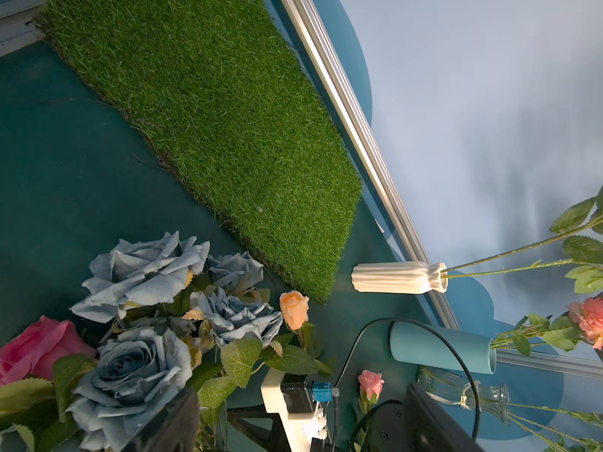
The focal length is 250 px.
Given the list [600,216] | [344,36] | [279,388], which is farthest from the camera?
[344,36]

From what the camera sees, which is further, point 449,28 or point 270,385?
point 449,28

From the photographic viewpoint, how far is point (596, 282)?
1.214 ft

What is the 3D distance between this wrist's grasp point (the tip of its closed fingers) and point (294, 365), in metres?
0.147

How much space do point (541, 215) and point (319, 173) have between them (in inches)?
16.71

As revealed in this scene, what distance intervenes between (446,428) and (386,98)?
19.29 inches

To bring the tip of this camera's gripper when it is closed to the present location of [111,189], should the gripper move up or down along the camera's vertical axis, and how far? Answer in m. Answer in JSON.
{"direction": "up", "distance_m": 0.091}

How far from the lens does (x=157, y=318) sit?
0.715 ft

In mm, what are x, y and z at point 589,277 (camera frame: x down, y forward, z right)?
(71, 371, 426)

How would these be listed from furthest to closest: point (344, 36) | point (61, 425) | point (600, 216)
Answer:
point (344, 36)
point (600, 216)
point (61, 425)

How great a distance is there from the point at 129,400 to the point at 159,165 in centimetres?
22.3

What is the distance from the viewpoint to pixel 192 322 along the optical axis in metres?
0.233

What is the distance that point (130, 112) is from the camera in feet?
0.908

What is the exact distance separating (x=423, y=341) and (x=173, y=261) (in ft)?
1.897

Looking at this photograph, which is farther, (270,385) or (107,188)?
(107,188)

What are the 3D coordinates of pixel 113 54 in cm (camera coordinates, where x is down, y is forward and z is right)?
(-16.4, 27.2, -19.3)

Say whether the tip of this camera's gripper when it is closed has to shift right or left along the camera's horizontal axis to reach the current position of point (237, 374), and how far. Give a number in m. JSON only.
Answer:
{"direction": "left", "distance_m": 0.050}

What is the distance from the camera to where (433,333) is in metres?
0.563

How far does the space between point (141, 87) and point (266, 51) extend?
0.208m

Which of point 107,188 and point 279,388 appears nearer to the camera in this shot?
point 279,388

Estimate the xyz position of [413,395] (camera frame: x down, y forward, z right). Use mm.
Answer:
(55, 85, 39)

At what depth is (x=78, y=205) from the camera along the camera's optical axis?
0.794 ft

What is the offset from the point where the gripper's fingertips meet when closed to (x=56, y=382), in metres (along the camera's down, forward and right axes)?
(0.033, 0.057, -0.151)

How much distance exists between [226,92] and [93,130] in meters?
0.165

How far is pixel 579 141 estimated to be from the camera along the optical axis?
388 mm

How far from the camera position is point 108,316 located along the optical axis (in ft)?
0.605

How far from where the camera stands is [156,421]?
73mm
